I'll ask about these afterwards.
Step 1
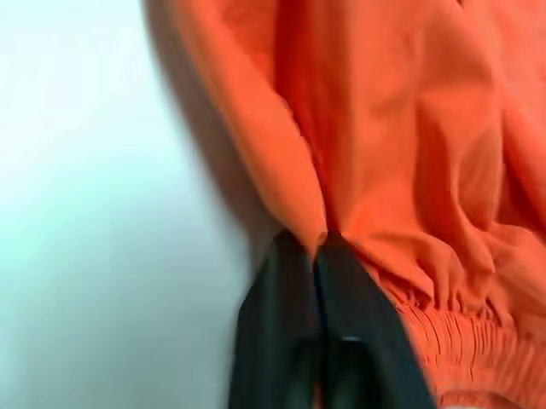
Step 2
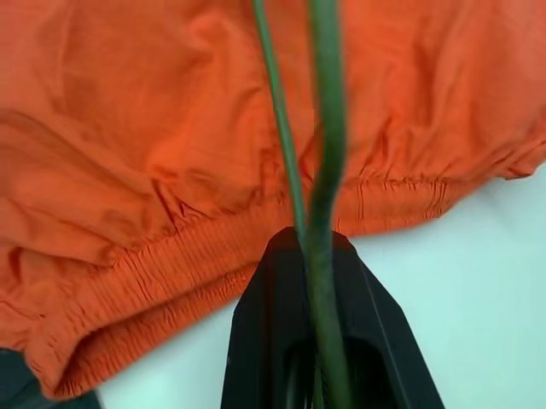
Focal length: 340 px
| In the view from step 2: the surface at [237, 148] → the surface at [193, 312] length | 5.6 cm |
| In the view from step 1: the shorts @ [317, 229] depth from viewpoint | 7.5 cm |
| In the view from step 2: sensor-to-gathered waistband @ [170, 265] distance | 10.5 cm |
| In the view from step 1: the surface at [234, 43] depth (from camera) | 7.7 cm |
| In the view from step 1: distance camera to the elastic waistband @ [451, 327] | 9.6 cm |
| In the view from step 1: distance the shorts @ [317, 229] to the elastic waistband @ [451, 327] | 5.6 cm |
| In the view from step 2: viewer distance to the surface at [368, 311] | 6.3 cm |
